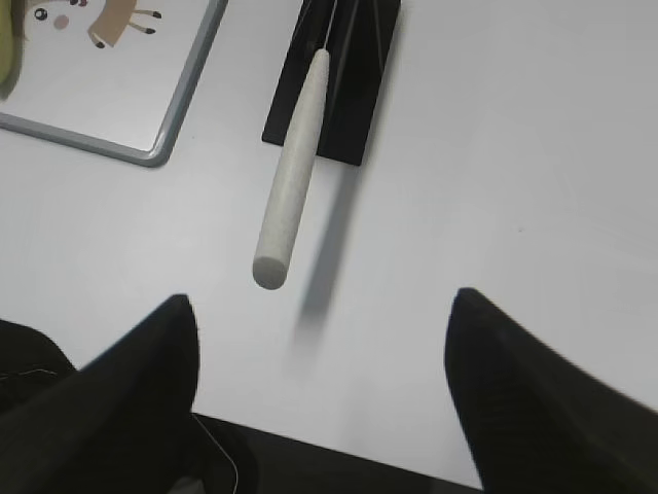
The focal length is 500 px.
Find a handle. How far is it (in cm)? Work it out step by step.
Position in the image: (286, 201)
Edge pixels: (265, 287), (323, 49)
Span in the image = sqrt((323 - 265)^2 + (287 - 49)^2) = 245 px
Real span: about 13.0 cm
Distance = focal length * real span / span in the image = 500 * 13.0 / 245 = 26.5 cm
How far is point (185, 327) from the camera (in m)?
0.108
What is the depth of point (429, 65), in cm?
41.2
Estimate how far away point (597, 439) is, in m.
0.065
